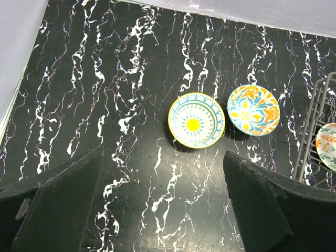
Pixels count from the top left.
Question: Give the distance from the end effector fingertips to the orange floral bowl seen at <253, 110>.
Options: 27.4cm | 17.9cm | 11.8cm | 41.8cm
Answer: 41.8cm

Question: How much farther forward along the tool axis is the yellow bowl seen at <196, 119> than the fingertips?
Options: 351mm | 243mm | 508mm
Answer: 243mm

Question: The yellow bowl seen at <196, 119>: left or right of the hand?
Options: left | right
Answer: right

